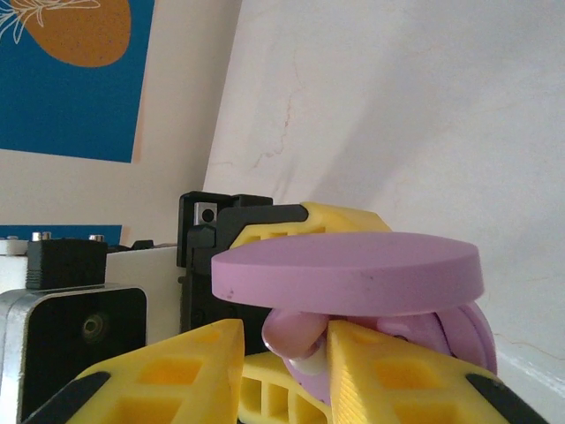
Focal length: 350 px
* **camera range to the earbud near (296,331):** 8.3 cm
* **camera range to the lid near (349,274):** 5.6 cm
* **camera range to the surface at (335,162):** 44.1 cm
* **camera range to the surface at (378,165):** 39.3 cm
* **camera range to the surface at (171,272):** 15.3 cm
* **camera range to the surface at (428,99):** 35.0 cm
